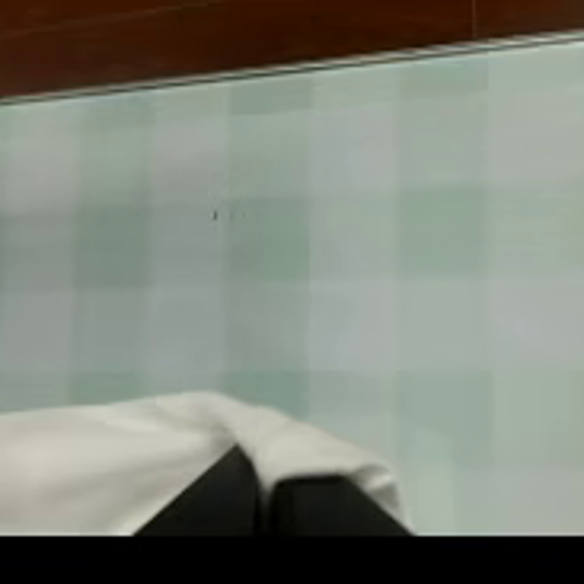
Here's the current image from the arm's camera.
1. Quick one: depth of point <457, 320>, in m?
0.314
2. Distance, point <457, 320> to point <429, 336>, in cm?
1.4
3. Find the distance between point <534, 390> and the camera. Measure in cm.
30.4
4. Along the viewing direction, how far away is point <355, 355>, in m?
0.322
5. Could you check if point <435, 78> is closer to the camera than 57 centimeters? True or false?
True
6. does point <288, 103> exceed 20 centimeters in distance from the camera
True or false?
True
